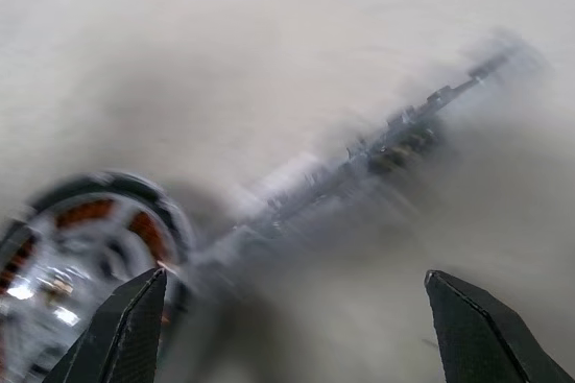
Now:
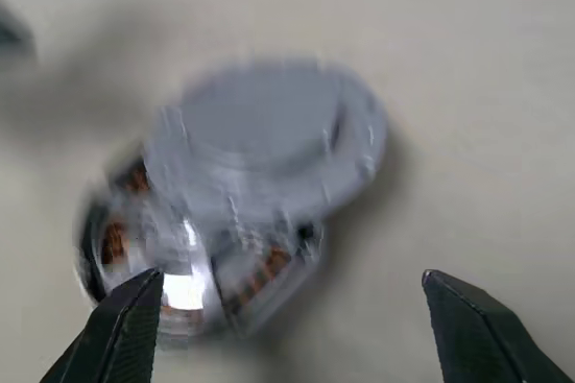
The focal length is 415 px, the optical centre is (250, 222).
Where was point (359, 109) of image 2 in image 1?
moved
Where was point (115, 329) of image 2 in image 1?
on the gripper
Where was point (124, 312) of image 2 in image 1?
on the gripper
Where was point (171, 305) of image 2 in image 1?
out of view
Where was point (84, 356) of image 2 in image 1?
on the gripper
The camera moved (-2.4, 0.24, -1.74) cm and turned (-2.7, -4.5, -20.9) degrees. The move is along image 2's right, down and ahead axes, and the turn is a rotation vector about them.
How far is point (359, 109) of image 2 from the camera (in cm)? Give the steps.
In image 1: it moved, so can't triangulate
Estimated depth: about 14.4 cm
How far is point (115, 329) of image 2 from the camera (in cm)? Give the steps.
In image 1: it moves with the camera, so can't triangulate
Estimated depth: about 7.4 cm
